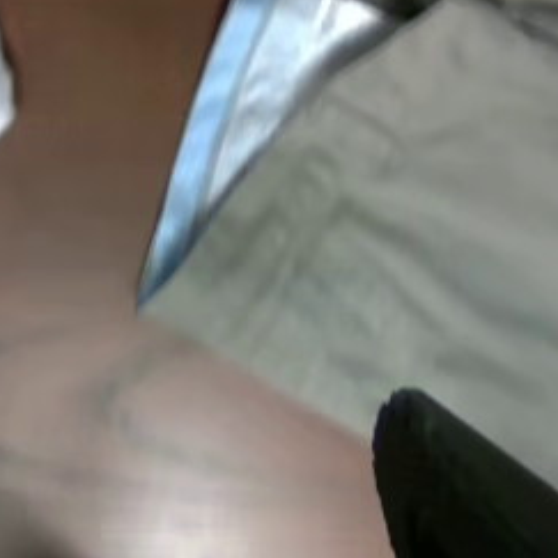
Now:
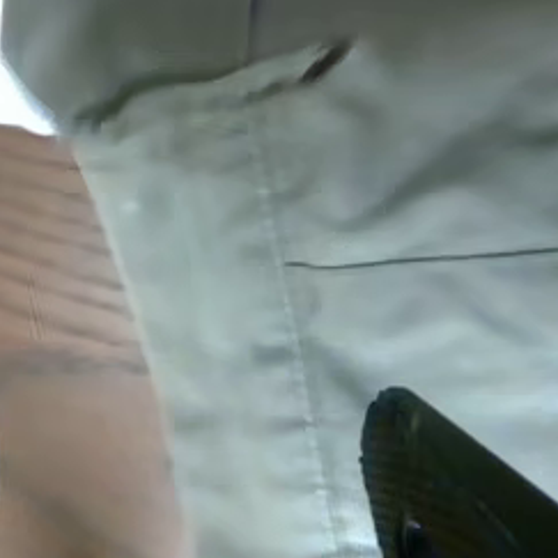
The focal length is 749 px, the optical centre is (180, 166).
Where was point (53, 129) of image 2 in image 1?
out of view
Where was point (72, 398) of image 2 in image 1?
[0, 368]
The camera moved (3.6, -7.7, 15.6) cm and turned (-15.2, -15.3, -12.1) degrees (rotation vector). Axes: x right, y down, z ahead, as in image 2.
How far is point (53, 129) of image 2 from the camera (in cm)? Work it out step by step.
In image 1: out of view, so can't triangulate
Depth by eye: about 18.4 cm
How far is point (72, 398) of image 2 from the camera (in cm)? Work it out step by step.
In image 1: (0, 368)
Lens distortion: small
Without the rotation = (0, 368) rotated by (15.2, 15.3, 12.1) degrees = (190, 143)
Parallax in y = 143 - 398 = -255 px
Pixels from centre = 143 - 166 = -23 px
Depth = (focal length * move down - pixels from centre * move ahead) / parallax = (749 * (-7.7) - (-23) * 15.6) / (-255) = (-5767.3 - (-358.8)) / (-255) = -5408.5 / (-255) = 21.2 cm
